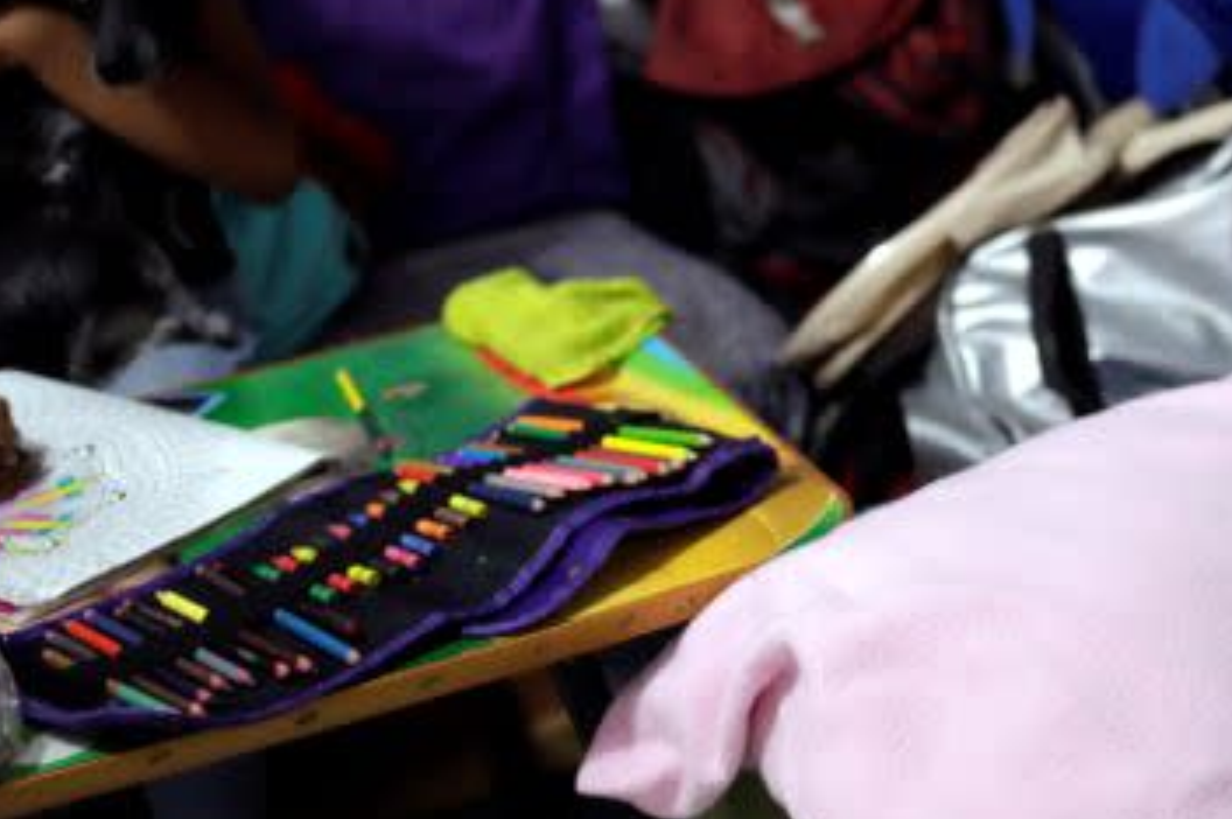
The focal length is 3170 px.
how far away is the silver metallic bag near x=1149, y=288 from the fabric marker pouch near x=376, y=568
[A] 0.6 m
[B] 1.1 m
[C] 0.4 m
[A] 0.6 m
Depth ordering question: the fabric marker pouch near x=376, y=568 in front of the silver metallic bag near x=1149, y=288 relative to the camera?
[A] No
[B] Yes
[B] Yes
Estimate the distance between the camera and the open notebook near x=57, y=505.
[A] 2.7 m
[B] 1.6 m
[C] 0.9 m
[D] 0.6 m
[B] 1.6 m
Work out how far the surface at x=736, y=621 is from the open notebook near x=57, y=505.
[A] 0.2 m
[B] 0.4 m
[B] 0.4 m
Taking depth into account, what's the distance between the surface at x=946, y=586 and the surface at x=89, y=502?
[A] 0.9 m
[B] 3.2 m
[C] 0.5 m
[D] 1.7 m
[C] 0.5 m
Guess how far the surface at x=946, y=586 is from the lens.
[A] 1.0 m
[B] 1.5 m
[B] 1.5 m
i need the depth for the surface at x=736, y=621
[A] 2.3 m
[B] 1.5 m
[B] 1.5 m
